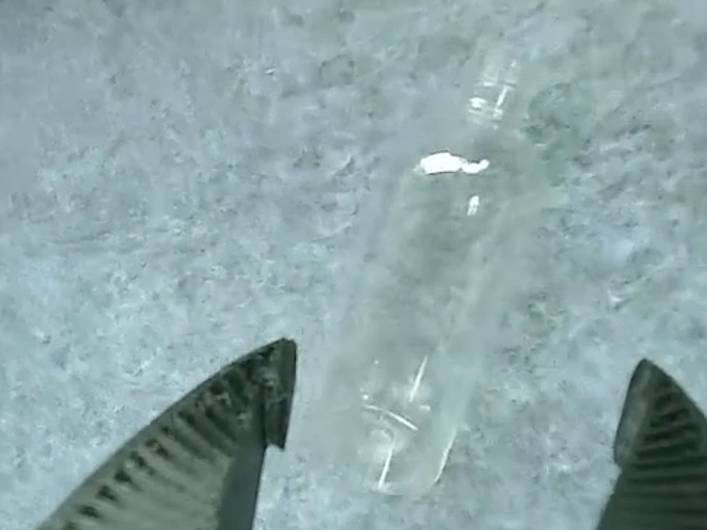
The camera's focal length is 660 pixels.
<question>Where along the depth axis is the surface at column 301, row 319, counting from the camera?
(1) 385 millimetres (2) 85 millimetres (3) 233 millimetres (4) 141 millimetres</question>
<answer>3</answer>
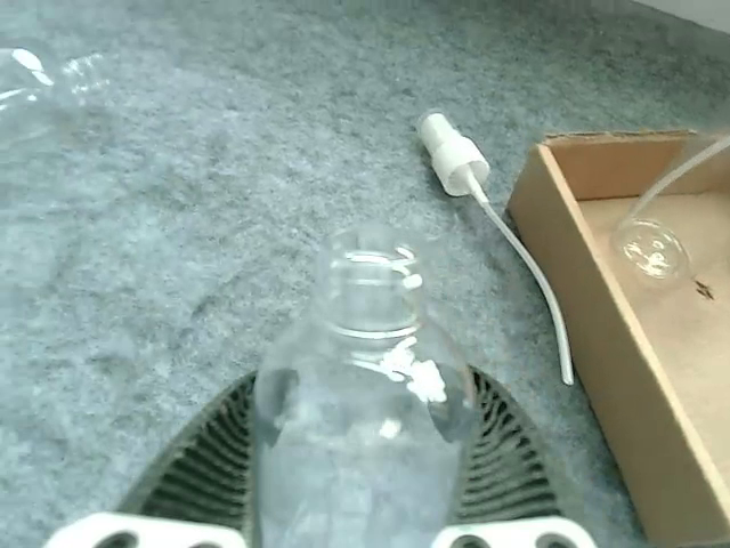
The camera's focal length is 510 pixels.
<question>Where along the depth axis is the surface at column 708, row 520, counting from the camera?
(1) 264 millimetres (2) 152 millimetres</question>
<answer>2</answer>
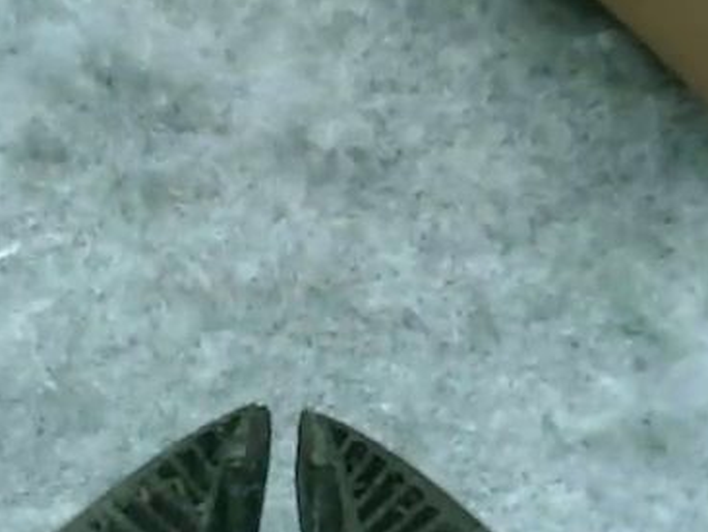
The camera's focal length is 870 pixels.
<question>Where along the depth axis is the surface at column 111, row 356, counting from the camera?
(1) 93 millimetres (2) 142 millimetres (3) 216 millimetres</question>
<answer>2</answer>
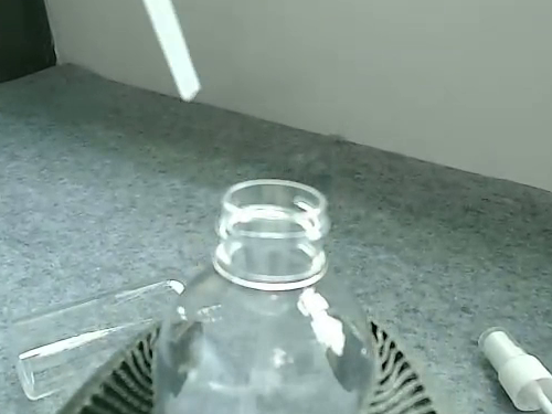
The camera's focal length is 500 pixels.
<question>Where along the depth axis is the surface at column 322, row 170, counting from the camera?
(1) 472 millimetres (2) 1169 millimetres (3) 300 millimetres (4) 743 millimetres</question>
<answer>1</answer>
